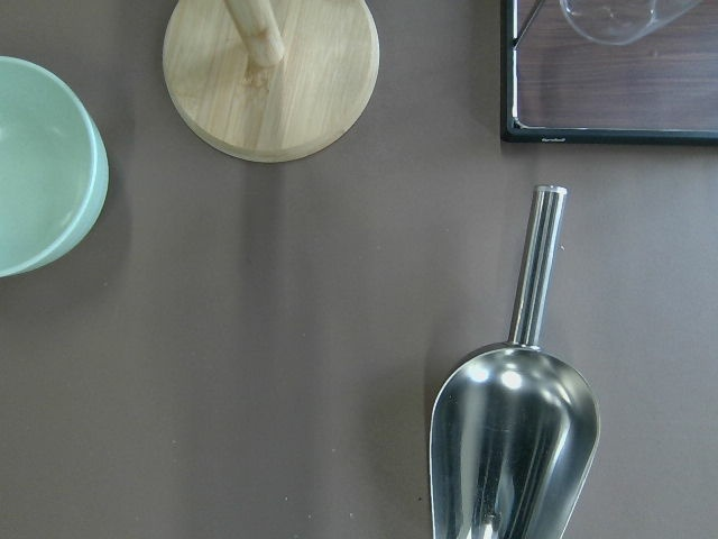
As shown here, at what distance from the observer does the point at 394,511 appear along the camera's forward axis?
33.6 centimetres

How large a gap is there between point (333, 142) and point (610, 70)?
19.7 cm

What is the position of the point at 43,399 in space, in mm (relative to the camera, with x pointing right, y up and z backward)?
(-213, -88, -347)

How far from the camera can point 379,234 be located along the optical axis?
0.35 m

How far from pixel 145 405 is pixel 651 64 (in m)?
0.41

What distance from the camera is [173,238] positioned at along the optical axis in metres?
0.36

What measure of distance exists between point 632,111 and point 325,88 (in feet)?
0.69

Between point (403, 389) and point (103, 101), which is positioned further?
point (103, 101)

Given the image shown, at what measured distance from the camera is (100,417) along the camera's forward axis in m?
0.34

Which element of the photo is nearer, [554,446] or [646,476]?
[554,446]

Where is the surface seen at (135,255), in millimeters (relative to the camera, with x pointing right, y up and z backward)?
(-154, 8, -355)

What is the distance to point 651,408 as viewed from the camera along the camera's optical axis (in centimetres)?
33.8

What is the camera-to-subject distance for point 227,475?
13.40 inches

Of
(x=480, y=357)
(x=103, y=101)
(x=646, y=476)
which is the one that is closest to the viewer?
(x=480, y=357)

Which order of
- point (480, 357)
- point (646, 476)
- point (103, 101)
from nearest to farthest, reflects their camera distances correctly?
point (480, 357), point (646, 476), point (103, 101)

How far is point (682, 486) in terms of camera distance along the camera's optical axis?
1.092 feet

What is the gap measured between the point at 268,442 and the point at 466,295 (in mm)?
163

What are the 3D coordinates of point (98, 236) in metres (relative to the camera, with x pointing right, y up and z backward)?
(-0.180, 0.022, -0.357)

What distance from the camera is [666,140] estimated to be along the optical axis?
0.35 m

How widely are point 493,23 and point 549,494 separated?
31.3 cm

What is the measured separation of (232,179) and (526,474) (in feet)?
0.88

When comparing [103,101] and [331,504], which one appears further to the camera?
[103,101]

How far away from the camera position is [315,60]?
1.160ft
